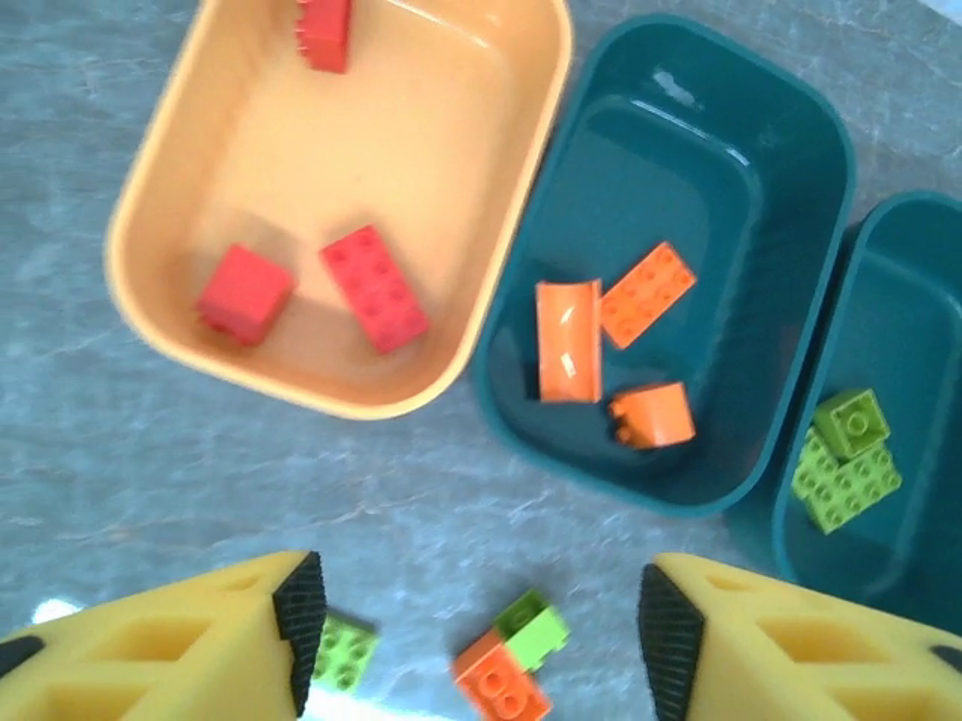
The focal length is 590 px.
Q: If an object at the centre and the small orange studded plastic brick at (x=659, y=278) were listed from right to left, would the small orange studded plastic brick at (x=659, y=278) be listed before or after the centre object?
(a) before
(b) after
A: a
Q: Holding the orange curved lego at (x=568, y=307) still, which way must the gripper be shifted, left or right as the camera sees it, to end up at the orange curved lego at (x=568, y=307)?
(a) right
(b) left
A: a
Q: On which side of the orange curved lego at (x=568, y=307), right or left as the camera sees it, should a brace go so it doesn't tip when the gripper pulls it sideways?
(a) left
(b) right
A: a
